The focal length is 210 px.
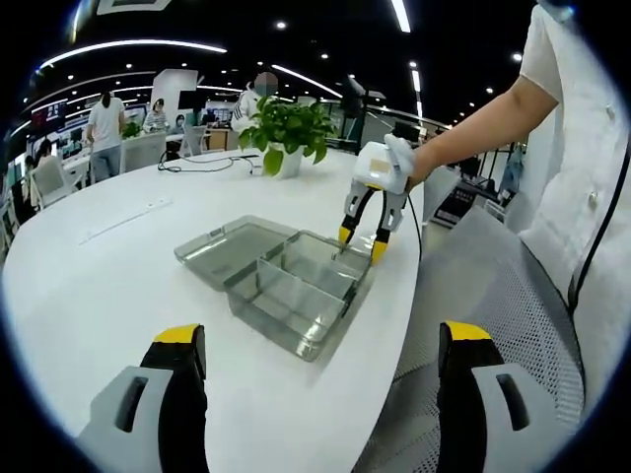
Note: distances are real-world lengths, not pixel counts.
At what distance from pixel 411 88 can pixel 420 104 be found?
2.162 feet

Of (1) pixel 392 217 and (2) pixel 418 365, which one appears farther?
(1) pixel 392 217

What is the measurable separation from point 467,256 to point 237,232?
37.1cm

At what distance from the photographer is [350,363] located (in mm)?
187

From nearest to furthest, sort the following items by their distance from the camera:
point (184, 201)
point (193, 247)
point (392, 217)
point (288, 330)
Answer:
1. point (288, 330)
2. point (193, 247)
3. point (392, 217)
4. point (184, 201)

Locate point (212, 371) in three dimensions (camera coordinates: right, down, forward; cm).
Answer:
(-10.2, 13.0, 14.8)

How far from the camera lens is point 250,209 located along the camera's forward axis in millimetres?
469

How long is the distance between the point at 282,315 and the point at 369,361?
11.2cm

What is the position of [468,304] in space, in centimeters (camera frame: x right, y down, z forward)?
(18.2, 8.4, 19.5)

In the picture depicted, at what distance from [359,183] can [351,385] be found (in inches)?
11.02

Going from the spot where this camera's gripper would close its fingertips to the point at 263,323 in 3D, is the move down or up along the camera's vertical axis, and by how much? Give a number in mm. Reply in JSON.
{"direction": "down", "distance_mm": 27}

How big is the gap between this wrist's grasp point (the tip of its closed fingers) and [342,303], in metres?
0.084

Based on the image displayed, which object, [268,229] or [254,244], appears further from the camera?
[268,229]

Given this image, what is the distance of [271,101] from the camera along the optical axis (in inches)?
25.00

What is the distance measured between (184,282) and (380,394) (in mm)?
274

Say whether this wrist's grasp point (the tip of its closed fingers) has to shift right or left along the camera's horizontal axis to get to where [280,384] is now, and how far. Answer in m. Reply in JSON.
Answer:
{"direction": "left", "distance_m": 0.040}

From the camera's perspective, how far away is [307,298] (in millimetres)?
235

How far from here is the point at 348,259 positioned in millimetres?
296

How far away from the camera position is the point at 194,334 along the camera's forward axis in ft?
0.268

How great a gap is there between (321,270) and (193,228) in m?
0.265

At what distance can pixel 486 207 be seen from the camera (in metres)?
1.881

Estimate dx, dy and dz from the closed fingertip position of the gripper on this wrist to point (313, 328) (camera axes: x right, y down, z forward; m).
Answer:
(-0.011, 0.046, 0.103)

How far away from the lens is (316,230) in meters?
0.430

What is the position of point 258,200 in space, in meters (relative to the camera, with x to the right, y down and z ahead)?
(-0.158, -0.092, 0.521)

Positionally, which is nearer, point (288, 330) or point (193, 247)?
point (288, 330)

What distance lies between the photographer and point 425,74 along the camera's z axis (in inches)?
116.31

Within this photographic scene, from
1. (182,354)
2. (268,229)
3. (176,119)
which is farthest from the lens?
(176,119)
